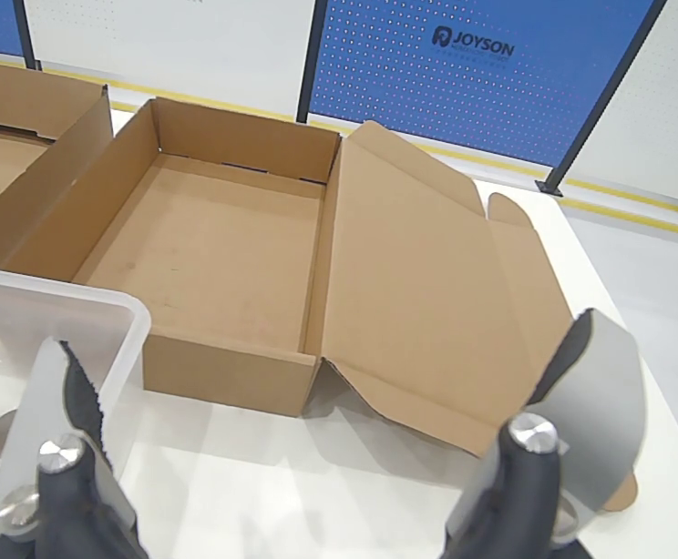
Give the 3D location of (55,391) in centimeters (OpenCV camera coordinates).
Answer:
(-6.2, 2.4, 8.7)

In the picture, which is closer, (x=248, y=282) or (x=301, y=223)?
(x=248, y=282)

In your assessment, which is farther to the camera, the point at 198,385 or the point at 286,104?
the point at 286,104

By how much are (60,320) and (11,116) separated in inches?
14.56

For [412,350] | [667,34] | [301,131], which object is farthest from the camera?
[667,34]

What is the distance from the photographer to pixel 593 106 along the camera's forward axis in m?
2.317

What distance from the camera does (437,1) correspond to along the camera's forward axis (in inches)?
81.32

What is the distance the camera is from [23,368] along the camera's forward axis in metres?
0.264

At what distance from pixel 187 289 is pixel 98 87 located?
26.6 centimetres

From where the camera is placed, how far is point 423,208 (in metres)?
0.470

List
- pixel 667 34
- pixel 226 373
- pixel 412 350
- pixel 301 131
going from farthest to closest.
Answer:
pixel 667 34, pixel 301 131, pixel 412 350, pixel 226 373

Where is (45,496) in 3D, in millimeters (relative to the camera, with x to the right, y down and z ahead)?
(-48, 36, 64)

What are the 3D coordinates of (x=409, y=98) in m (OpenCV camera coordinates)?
(0.365, -0.932, 2.357)

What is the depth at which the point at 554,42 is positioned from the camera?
7.013 ft

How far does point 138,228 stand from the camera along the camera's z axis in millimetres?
406

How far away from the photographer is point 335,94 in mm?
2361

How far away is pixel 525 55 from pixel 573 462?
2.525 meters

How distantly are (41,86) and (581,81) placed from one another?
2.455 metres

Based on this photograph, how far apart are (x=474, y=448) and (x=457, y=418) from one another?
32mm

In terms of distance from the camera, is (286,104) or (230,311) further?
(286,104)

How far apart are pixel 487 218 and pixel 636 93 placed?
2296 millimetres

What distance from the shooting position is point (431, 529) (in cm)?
26.7

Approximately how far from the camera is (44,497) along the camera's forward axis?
0.064 m
